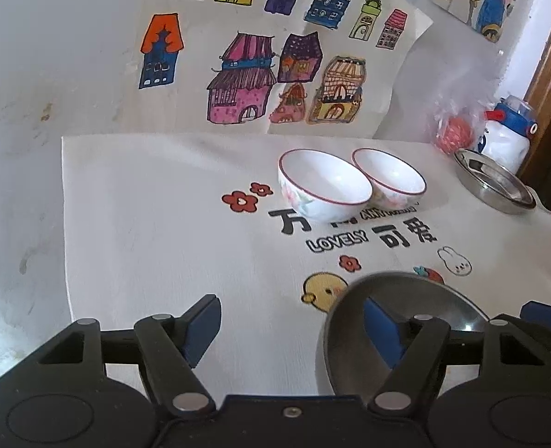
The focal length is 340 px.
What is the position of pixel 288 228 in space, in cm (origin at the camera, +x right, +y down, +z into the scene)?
(1.1, 0.4, 29.1)

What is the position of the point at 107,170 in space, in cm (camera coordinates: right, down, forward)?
(-15.3, -4.7, 28.4)

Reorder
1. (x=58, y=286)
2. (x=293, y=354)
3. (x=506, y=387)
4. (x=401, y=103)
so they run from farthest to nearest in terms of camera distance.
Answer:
(x=401, y=103) → (x=58, y=286) → (x=293, y=354) → (x=506, y=387)

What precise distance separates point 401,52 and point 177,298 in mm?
449

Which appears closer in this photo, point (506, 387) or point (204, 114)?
point (506, 387)

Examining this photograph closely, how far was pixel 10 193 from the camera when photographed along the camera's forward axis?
0.31m

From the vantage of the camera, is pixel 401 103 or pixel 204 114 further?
pixel 401 103

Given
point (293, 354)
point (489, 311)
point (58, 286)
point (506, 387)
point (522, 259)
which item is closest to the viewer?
point (506, 387)

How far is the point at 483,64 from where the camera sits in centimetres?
53.1

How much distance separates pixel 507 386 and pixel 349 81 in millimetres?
449

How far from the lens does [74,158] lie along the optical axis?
0.28 meters

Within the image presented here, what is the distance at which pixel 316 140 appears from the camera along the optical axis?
1.492ft

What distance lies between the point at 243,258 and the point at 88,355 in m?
0.18

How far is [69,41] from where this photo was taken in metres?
0.25

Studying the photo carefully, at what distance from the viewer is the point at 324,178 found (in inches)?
13.09

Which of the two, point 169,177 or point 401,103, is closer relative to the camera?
point 169,177

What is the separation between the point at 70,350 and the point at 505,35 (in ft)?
2.59

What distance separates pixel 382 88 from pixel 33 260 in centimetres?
55.2

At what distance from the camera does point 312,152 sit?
33.5 centimetres

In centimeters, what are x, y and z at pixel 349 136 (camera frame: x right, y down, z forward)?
(10.9, -13.0, 49.5)

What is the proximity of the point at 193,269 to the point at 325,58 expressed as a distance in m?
0.31

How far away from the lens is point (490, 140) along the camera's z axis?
0.54m

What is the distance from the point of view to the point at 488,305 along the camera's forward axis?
27.4 centimetres
